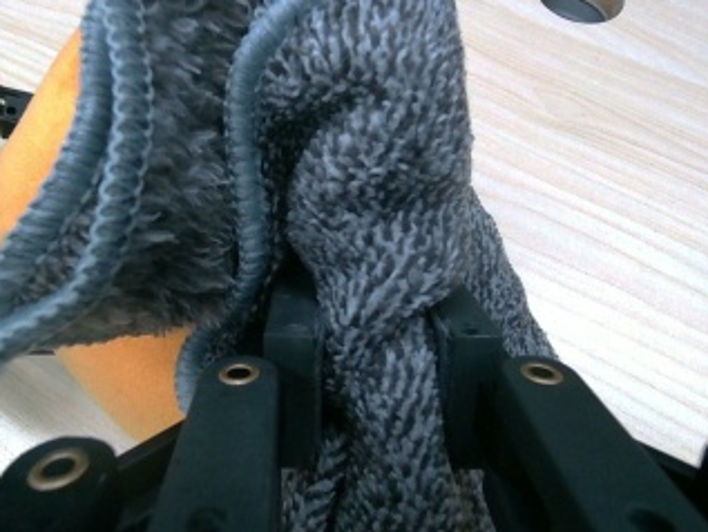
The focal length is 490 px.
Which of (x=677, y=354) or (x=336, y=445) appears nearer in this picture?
(x=336, y=445)

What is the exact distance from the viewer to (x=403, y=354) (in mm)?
78

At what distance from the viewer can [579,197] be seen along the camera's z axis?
23.2 cm

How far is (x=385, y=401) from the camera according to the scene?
2.97 inches

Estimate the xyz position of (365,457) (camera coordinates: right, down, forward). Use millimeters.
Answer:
(2, 30, 76)

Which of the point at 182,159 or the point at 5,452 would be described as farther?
the point at 5,452

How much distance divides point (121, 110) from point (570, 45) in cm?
27.4

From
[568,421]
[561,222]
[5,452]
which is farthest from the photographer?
[561,222]

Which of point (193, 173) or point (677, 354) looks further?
point (677, 354)

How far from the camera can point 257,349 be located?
0.282ft

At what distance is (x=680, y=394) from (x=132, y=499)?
20.6cm

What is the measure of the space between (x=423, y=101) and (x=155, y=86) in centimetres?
4.1

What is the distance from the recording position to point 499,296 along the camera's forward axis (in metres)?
0.11

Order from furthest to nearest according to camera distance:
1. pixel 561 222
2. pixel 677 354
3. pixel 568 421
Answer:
pixel 561 222, pixel 677 354, pixel 568 421

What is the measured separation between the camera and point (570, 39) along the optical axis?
0.28 m

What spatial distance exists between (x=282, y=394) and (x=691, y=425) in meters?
0.19

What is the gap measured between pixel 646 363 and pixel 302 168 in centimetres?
18.2

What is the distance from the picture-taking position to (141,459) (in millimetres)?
63

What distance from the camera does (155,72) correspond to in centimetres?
7.3

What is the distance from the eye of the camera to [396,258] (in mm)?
78

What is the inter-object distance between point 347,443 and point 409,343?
0.063 feet

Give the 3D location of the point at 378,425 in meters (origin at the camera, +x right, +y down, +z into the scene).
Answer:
(0.004, 0.025, 0.075)

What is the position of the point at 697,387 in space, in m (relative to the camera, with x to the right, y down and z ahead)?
(0.133, 0.047, 0.197)
